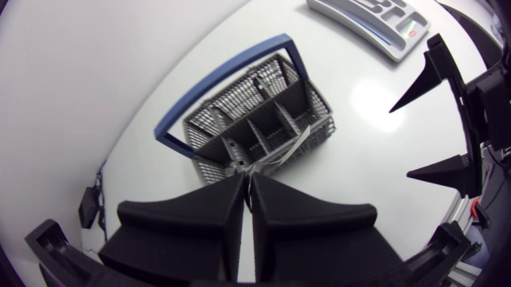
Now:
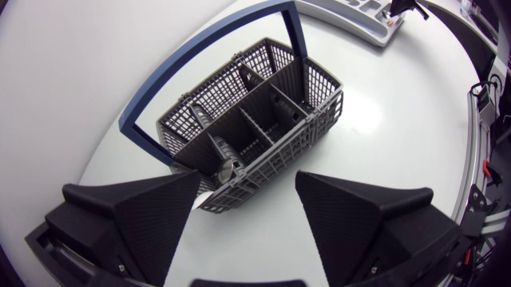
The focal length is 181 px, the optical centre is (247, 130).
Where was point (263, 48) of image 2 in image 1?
[274, 61]
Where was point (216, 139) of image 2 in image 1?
[228, 140]
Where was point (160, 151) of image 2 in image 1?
[184, 149]
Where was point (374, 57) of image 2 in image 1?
[387, 71]
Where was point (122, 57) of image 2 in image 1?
[152, 48]
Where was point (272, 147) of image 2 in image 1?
[265, 157]
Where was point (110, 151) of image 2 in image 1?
[140, 132]
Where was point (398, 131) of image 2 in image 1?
[391, 149]
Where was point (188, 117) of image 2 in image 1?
[208, 116]
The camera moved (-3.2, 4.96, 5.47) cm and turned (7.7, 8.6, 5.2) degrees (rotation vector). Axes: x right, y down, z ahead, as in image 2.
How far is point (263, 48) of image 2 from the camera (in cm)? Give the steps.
In image 1: (274, 61)
Lens distortion: too large to triangulate
Depth by eye ≈ 28.2 cm
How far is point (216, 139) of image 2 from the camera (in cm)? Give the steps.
In image 1: (228, 140)
Lens distortion: small
With the camera's turn undone = (228, 140) rotated by (-7.7, -8.6, -5.2) degrees = (201, 168)
Parallax in y = 168 - 139 = 29 px
Pixels from centre = 168 - 130 = 38 px
Depth = (focal length * move down - pixels from centre * move ahead) / parallax = (181 * 4.96 - 38 * 5.47) / 29 = (897.76 - 207.86) / 29 = 689.9 / 29 = 23.8 cm
